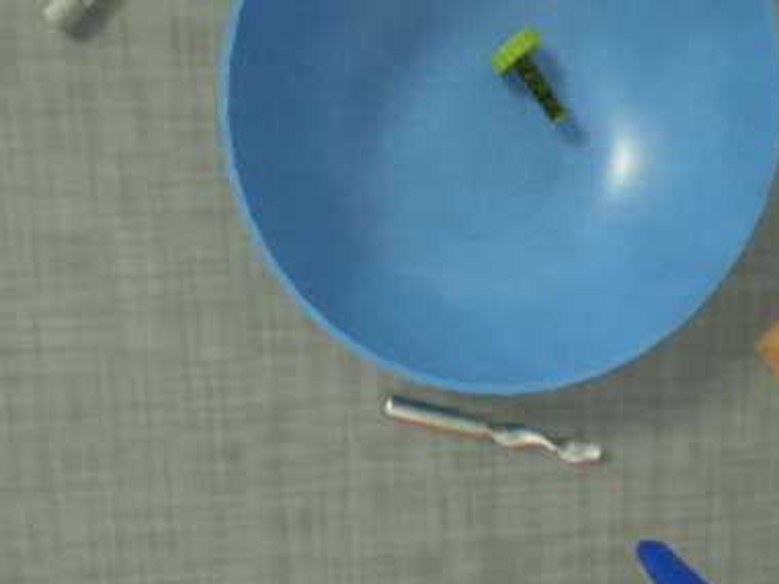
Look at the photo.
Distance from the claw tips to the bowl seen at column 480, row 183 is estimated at 20 cm.
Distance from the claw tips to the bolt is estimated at 21 cm.
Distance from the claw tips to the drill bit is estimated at 17 cm.
